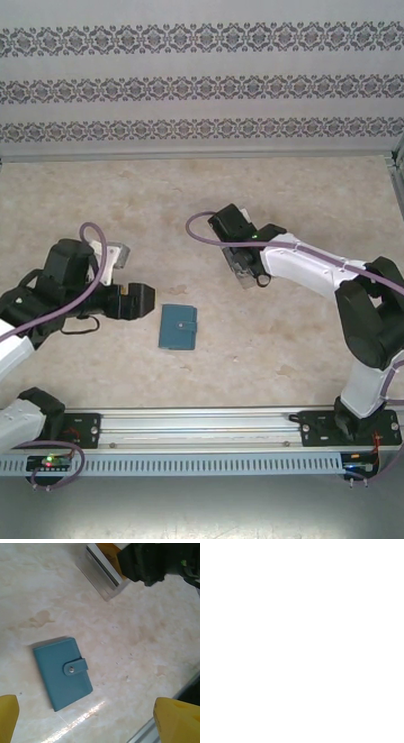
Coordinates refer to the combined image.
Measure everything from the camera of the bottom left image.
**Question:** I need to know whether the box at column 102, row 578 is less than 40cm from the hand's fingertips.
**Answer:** yes

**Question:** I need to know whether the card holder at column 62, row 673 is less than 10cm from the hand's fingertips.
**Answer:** no

